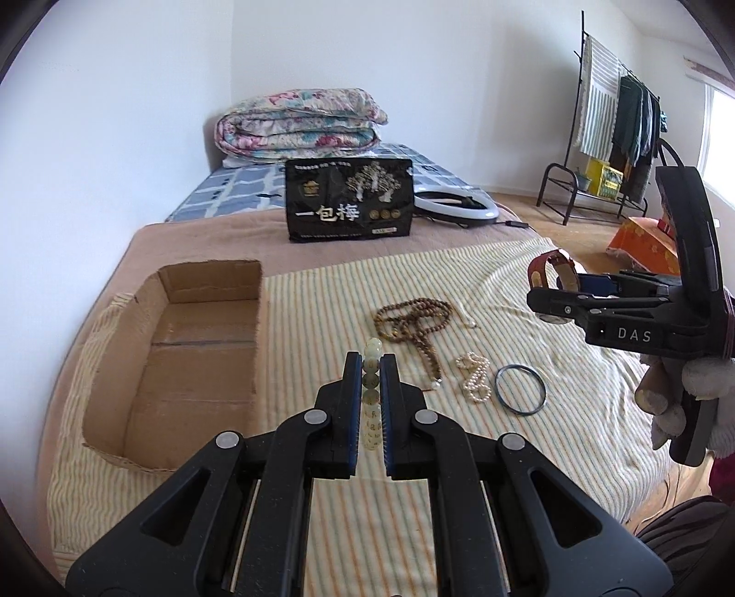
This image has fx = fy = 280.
### Does the gap between the lens and the striped blanket near (321, 312) exceed 83 cm?
1: No
2: Yes
1

### Compute the norm of the vector from the spot at (226, 71) to the box near (183, 348).
1: 64.8 cm
2: 152.3 cm
3: 99.3 cm
2

### the camera and the box near (183, 348) less than 16 cm apart?
1: Yes
2: No
2

### Are the camera and the spot at (366, 158) separated by more than 20 cm?
1: Yes
2: No
1

